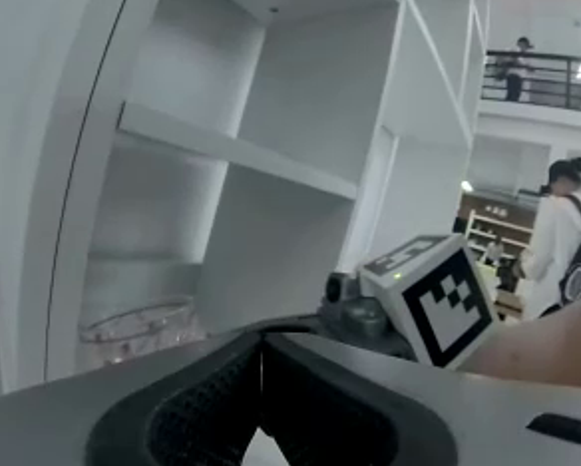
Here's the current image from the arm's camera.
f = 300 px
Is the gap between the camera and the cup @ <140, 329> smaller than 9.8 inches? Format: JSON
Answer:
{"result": false}
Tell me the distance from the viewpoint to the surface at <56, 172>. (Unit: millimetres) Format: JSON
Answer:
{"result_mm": 105}
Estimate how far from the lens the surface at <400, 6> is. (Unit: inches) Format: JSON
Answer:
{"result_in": 11.5}
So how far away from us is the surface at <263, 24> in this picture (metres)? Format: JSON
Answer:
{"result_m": 0.410}
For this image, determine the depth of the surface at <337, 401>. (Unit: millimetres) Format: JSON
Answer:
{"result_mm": 75}
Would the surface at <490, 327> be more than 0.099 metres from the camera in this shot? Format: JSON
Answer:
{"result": true}
